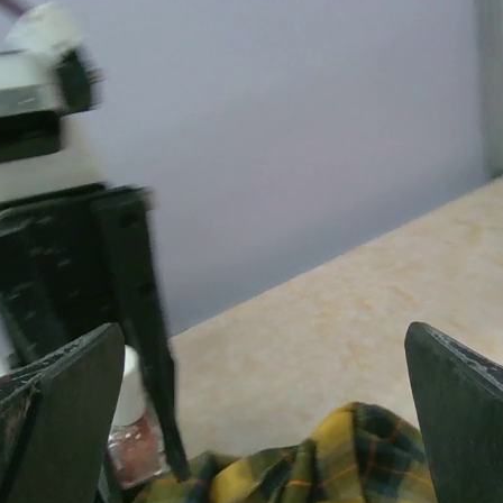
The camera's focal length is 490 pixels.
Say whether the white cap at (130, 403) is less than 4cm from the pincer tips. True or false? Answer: False.
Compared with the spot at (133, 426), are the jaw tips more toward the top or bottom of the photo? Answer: Top.
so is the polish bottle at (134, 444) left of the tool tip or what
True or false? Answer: True.
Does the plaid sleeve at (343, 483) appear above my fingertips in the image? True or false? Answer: False.
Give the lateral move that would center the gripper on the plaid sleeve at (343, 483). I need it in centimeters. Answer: 6.0 to the right
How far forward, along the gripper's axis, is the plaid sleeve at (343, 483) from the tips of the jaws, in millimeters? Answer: 49
